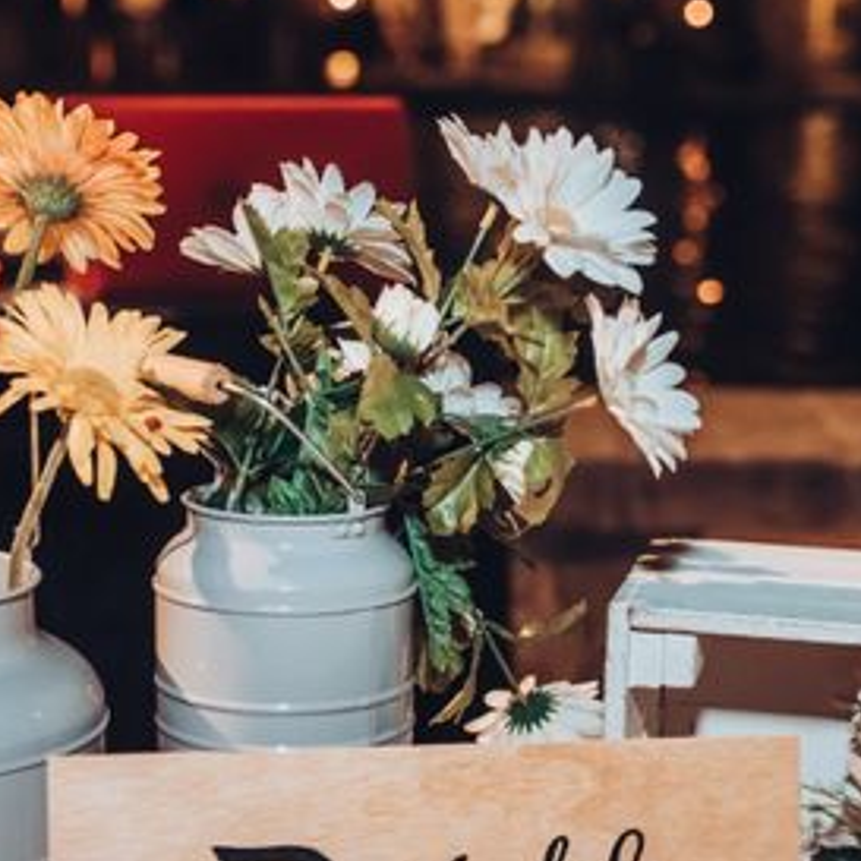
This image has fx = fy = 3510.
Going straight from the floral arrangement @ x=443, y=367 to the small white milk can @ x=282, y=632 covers 0.14 m.
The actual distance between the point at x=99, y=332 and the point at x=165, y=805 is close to 0.20 m.
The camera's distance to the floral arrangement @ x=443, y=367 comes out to 1.59 m.
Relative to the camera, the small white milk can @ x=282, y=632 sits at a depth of 1.57 m.
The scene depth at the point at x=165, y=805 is 1.47 m.
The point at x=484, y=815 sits 1.50 m from the camera.
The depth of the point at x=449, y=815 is 1.50 m.
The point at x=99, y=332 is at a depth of 1.45 m.
